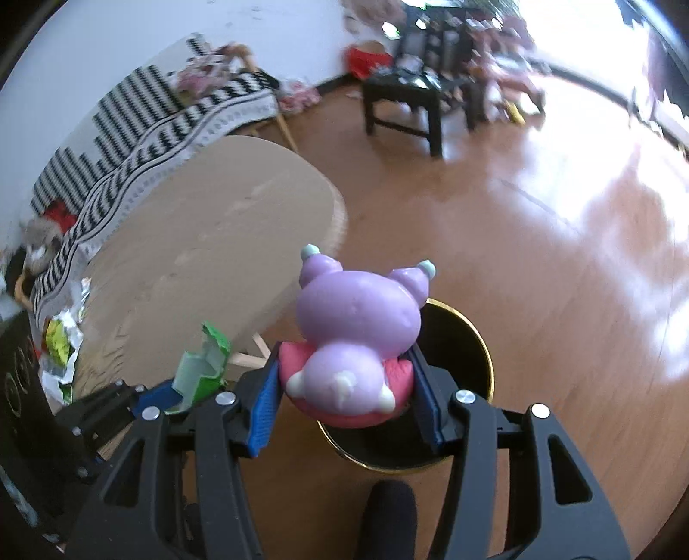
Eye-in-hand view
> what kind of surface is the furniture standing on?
it's standing on a shiny reddish-brown floor.
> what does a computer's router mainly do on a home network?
passes data between devices and the internet
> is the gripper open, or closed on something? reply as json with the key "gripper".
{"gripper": "closed on something"}
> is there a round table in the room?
yes, there's a beige table with a rounded edge on the left.
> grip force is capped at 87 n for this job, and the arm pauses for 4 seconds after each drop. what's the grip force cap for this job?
87 n
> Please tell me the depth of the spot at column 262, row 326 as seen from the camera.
Its depth is about 0.205 m.
